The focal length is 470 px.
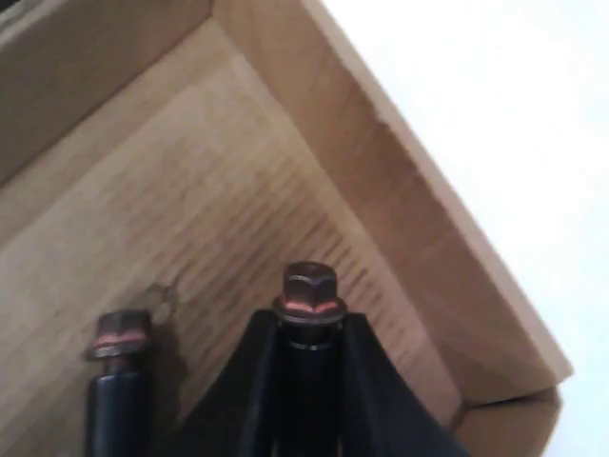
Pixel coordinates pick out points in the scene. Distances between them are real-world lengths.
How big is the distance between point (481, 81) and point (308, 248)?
0.10m

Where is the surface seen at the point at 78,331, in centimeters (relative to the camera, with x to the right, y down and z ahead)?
(-6.2, 3.4, 13.1)

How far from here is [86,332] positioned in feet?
0.43

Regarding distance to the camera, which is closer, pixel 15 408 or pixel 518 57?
pixel 15 408

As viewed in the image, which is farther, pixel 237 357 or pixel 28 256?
pixel 28 256

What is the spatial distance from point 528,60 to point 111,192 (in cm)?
16.4

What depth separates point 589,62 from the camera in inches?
7.77

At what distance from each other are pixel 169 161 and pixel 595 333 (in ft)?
0.52

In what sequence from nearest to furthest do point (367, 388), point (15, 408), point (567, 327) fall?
point (367, 388), point (15, 408), point (567, 327)

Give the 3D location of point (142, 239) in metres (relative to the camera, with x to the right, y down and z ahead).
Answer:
(-0.048, 0.009, 0.140)

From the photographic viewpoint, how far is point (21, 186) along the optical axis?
0.449ft

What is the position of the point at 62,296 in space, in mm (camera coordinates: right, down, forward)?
(-67, 25, 132)

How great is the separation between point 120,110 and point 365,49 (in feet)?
0.30

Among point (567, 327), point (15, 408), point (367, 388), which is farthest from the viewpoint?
point (567, 327)

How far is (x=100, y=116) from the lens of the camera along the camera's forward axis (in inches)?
5.75

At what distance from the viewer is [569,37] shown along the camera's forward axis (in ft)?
0.65

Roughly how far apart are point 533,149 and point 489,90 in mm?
28

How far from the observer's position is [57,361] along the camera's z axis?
12.8 cm

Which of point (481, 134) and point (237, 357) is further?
point (481, 134)

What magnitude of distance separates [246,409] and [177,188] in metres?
0.09

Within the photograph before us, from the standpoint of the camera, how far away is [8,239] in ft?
0.43

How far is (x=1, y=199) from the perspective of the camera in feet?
0.44

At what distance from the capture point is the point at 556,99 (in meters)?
0.19
